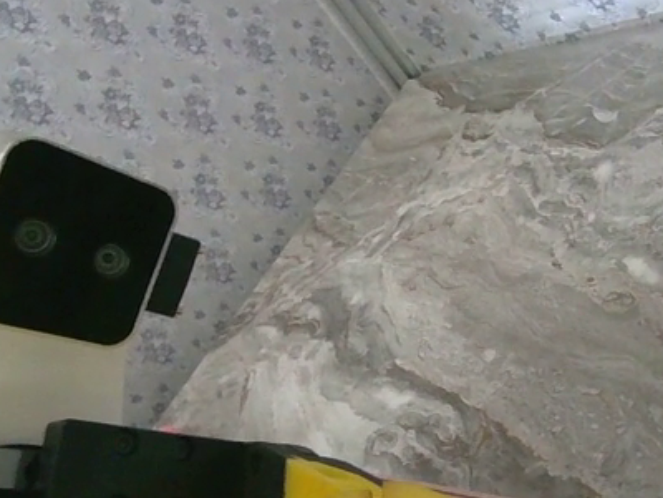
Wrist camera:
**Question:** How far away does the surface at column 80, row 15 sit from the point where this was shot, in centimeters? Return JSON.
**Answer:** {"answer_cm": 66.3}

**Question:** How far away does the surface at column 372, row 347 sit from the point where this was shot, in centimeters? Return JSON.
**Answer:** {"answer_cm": 53.3}

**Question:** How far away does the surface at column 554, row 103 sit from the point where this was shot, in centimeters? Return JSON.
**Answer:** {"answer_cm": 58.5}

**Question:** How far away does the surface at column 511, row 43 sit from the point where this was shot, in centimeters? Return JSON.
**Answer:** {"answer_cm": 69.5}

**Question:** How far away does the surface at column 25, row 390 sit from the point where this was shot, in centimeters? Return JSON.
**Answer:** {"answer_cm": 12.8}

